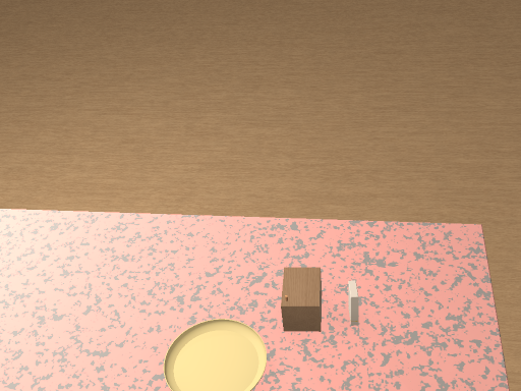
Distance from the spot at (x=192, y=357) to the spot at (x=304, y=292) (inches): 8.7
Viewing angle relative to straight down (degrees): 51
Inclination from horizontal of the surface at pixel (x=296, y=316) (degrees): 90
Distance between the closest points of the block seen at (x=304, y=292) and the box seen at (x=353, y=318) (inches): 1.9
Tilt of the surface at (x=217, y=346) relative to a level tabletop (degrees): 0
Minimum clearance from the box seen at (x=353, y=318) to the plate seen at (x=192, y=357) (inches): 6.1
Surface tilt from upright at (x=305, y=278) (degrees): 90
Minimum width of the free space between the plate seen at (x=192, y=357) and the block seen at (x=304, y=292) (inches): 1.8
